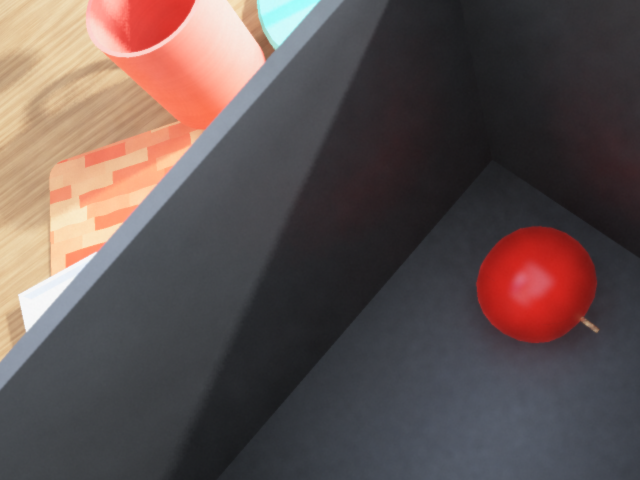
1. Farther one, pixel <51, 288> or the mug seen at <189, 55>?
pixel <51, 288>
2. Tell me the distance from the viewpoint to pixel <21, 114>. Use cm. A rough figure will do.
56 cm
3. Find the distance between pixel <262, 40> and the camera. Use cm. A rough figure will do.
51 cm
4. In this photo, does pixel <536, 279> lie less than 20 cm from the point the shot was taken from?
no
